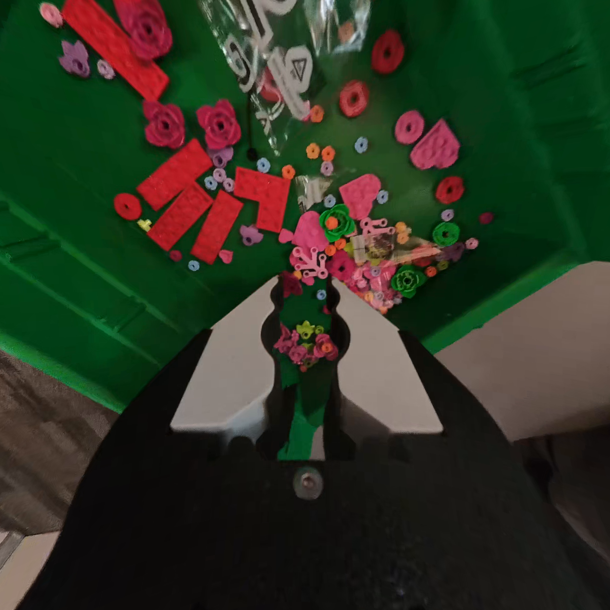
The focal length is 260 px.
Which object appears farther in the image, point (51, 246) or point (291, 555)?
point (51, 246)

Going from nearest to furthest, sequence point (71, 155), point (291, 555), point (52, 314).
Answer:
1. point (291, 555)
2. point (52, 314)
3. point (71, 155)

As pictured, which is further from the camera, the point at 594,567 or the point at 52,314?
the point at 594,567

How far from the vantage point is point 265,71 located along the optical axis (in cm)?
11.7

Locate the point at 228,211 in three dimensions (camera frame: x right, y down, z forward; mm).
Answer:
(-48, -59, 163)

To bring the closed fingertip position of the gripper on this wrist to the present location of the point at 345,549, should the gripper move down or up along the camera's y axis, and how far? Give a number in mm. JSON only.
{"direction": "down", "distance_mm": 55}

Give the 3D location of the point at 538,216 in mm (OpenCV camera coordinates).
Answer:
(128, -48, 140)

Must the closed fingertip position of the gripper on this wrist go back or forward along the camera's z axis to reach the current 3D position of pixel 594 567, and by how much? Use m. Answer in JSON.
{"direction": "forward", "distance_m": 0.138}

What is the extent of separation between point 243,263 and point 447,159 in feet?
0.47

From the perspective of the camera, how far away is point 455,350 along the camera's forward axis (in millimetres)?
226

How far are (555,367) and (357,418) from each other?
0.28 m

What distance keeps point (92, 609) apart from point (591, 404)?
15.75 inches

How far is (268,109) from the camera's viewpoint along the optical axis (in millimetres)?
135

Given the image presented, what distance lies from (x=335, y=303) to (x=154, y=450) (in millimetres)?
85

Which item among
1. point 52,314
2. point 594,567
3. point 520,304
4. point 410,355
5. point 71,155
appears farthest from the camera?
point 594,567

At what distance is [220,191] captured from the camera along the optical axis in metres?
0.16

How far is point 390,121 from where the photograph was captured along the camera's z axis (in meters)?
0.15

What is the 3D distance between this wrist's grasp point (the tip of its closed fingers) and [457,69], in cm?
12.2

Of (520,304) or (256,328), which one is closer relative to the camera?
(256,328)

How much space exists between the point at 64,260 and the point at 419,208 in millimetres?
200

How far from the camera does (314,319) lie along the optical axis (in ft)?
0.67

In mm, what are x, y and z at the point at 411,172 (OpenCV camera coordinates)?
(66, -82, 159)

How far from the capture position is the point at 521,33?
0.296 feet

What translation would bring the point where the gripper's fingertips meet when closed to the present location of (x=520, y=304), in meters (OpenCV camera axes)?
(0.175, 0.015, 0.056)

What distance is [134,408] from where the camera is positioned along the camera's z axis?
0.07m

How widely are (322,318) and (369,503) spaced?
0.16 meters

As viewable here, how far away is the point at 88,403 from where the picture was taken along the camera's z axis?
1.24m
